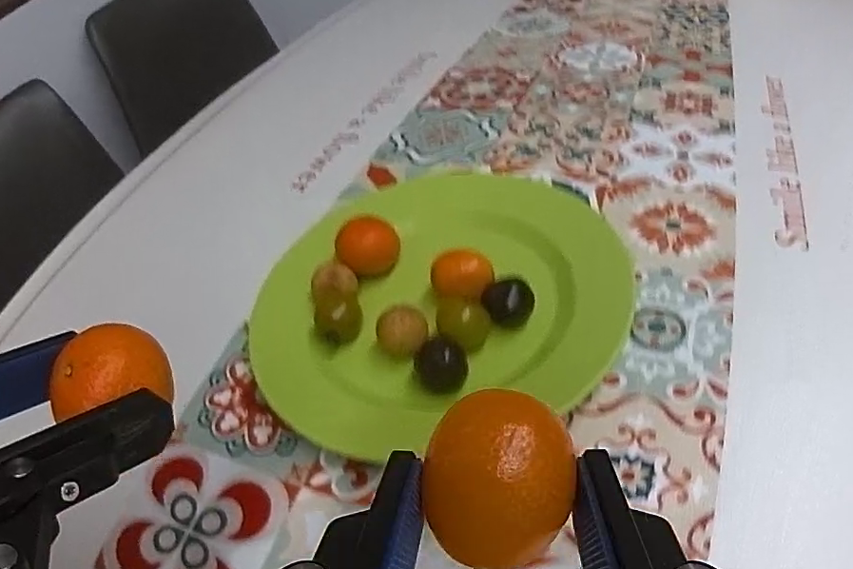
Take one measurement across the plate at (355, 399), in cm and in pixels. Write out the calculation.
Physical size ≈ 22.1 cm
Edges: (251, 361), (629, 256)
Size in pixels = sqrt((629 - 251)^2 + (361 - 256)^2) = 392 px
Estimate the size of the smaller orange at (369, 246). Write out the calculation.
Physical size ≈ 4.0 cm
Edges: (342, 225), (394, 265)
Size in pixels = sqrt((394 - 342)^2 + (265 - 225)^2) = 66 px
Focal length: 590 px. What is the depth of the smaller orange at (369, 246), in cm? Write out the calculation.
Depth = focal length * physical size / size in pixels = 590 * 4.0 / 66 = 35.8 cm
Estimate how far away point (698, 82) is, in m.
0.519
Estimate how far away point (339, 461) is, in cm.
27.8
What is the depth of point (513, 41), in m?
0.633
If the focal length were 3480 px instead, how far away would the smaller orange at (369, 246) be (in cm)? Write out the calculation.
Depth = focal length * physical size / size in pixels = 3480 * 4.0 / 66 = 210.9 cm
